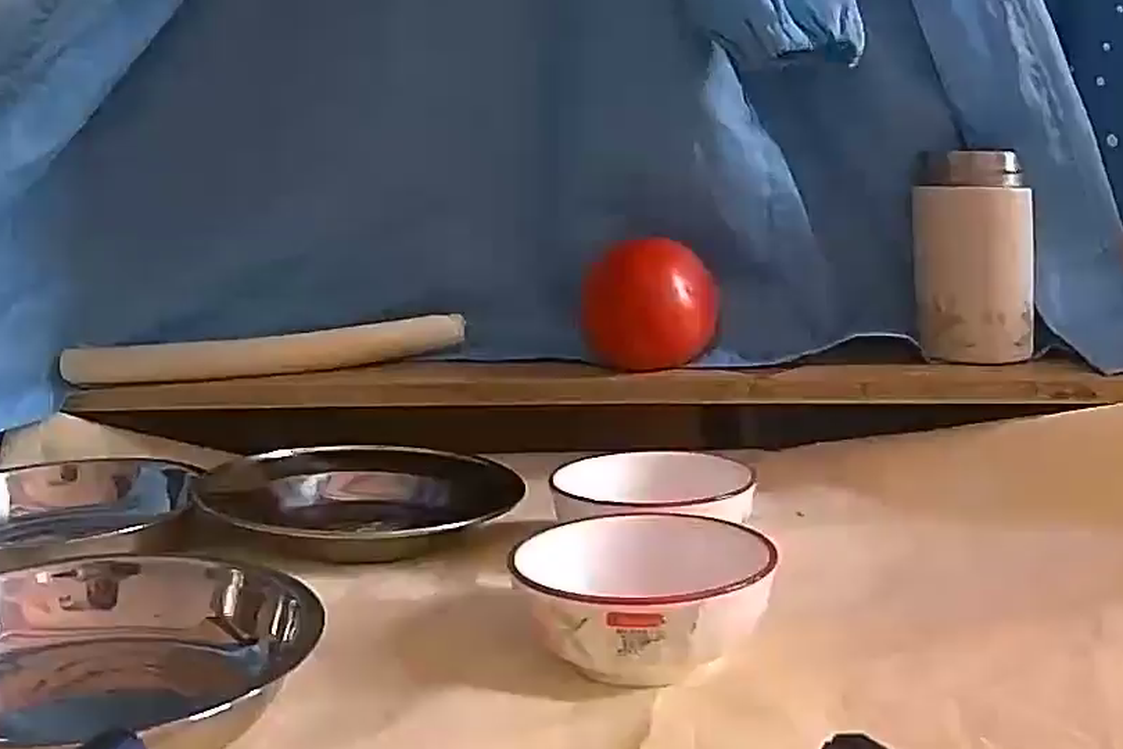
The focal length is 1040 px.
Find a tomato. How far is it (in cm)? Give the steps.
Position in the image: (648, 304)
Edges: (581, 305), (718, 305)
Size in pixels = 718 - 581 = 137 px
Real size ≈ 6.7 cm
Distance from the camera = focal length * real size / size in pixels = 1040 * 6.7 / 137 = 50.9 cm
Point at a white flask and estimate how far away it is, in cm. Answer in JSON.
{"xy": [973, 258], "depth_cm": 44.8}
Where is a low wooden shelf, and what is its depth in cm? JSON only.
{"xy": [680, 376], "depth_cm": 50.1}
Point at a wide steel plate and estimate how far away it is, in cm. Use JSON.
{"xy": [76, 655], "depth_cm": 36.0}
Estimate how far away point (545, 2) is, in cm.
51.9
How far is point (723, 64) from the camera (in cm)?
49.3
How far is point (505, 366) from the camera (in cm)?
55.2
